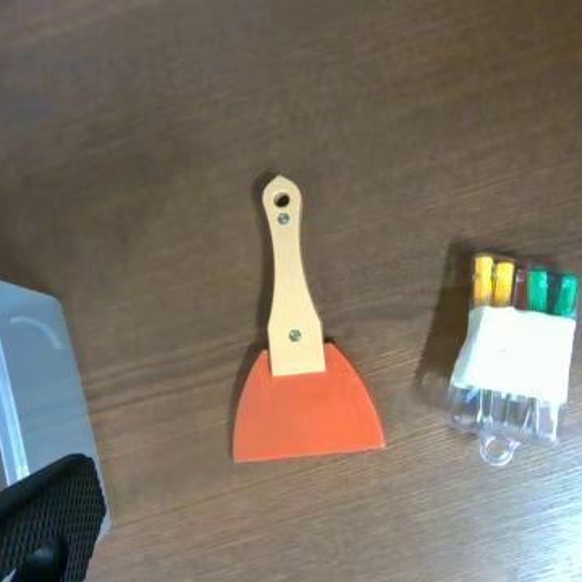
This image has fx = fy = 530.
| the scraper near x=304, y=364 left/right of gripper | left |
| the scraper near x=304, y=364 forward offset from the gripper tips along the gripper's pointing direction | 21.1 centimeters |
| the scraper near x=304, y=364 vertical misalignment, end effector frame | 11.0 centimeters down |
